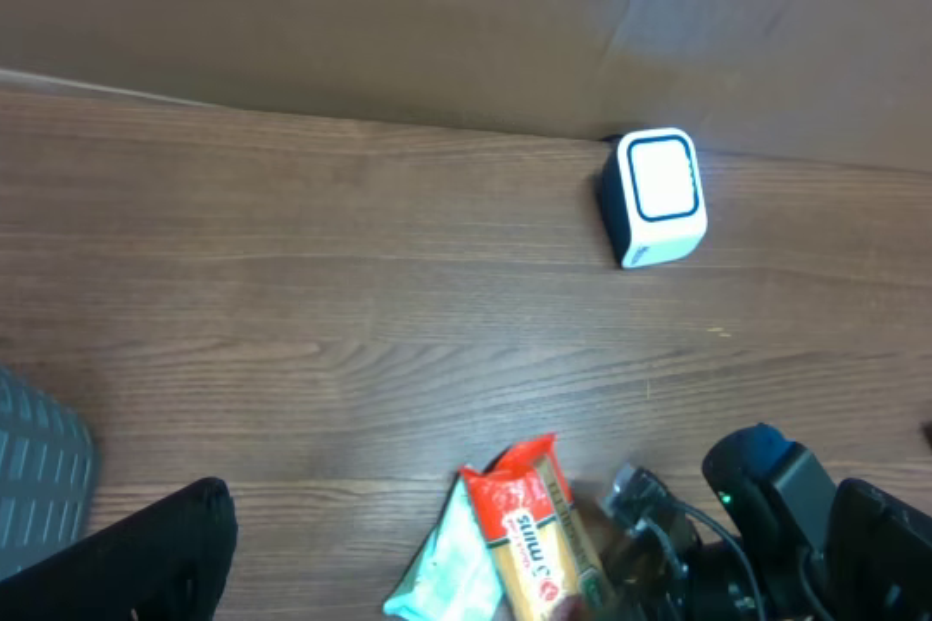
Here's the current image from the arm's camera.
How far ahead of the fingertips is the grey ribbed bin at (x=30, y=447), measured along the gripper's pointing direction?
0.199 m
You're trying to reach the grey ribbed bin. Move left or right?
left
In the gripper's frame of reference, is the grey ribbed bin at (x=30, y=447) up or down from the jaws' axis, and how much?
0.153 m down
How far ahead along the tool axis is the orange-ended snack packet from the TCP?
0.288 m
